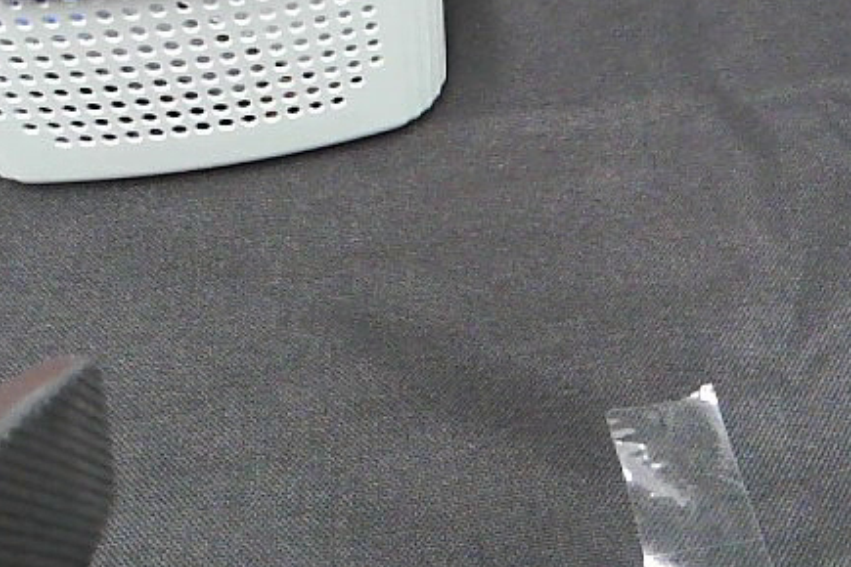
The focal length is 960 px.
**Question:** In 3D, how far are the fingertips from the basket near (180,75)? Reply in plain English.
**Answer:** The Euclidean distance from the gripper fingertips to the basket near (180,75) is 326 millimeters.

